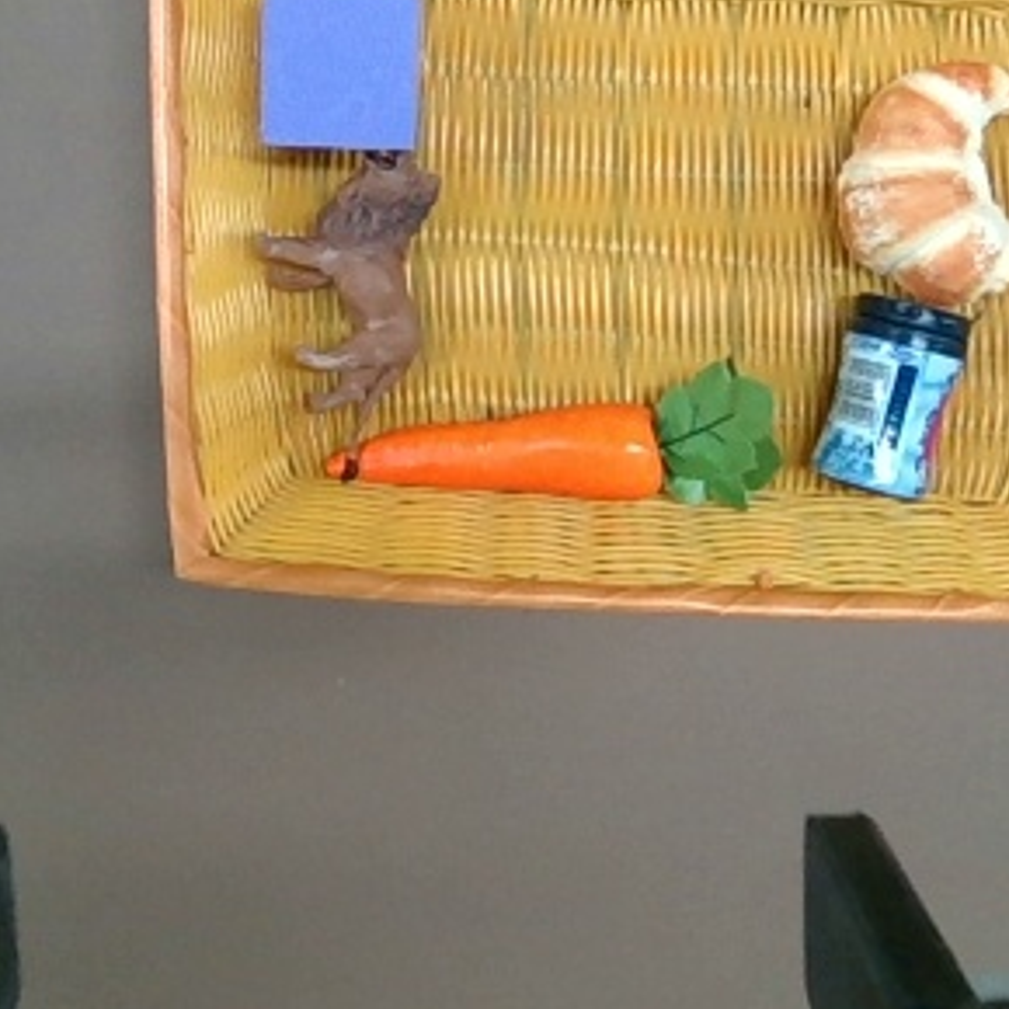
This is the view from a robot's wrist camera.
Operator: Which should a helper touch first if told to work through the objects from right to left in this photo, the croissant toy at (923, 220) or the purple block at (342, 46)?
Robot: the croissant toy
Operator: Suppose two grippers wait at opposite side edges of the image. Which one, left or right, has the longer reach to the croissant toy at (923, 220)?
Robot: left
